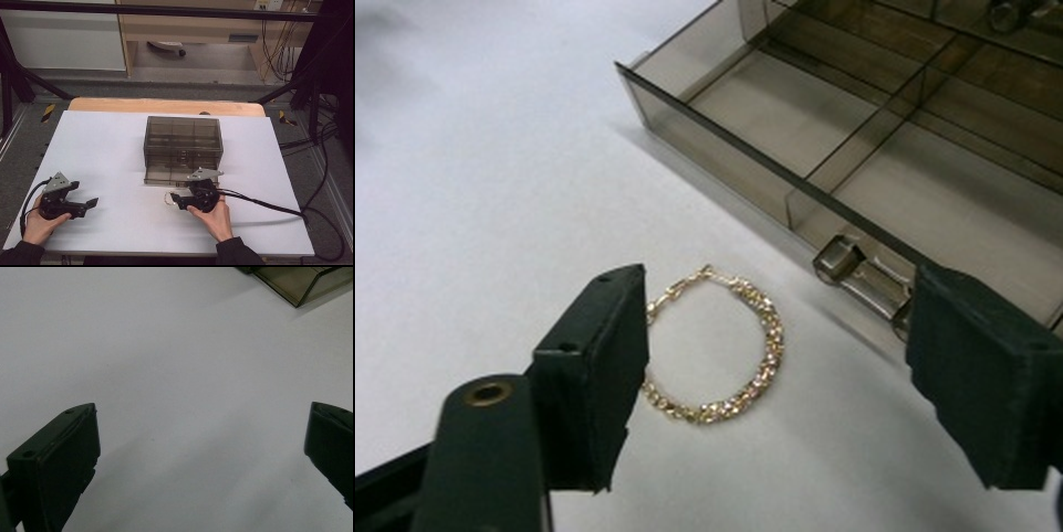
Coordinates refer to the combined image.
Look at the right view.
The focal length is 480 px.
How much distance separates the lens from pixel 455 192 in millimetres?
194

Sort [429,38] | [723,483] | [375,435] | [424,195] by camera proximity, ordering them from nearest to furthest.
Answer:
[723,483] → [375,435] → [424,195] → [429,38]

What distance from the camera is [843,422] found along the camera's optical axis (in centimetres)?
11.8

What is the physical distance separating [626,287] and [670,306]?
62 millimetres

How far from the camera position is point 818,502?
110 mm

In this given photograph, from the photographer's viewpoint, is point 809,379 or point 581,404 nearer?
point 581,404

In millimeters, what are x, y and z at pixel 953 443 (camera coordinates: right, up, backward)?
(58, -42, -110)

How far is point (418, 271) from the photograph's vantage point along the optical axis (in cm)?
17.6

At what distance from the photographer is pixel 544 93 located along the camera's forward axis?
0.216m

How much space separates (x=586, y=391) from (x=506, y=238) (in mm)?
127

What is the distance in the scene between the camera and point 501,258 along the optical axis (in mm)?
170

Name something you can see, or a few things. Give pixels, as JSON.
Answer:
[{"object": "gold bracelet", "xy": [716, 351]}]

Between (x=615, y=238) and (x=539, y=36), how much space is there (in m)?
0.140

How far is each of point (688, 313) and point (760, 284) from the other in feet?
0.077

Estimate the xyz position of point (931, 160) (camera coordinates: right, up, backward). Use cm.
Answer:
(7.2, 3.4, -15.2)

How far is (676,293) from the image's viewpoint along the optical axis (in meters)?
0.147

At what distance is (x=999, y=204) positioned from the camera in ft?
0.455

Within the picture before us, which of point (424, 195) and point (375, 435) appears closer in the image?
point (375, 435)
